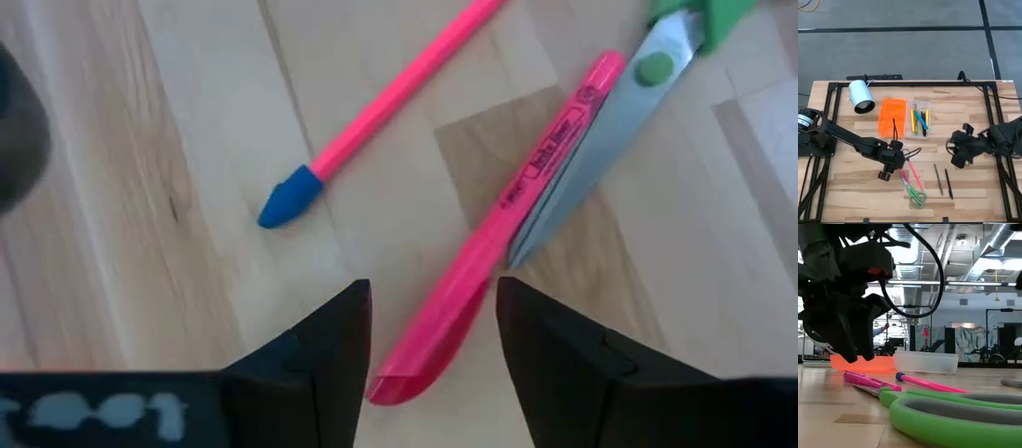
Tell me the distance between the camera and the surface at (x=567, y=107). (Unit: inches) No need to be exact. 5 inches
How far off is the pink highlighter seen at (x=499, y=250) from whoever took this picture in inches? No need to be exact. 5 inches
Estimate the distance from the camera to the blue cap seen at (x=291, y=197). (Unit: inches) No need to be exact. 5 inches
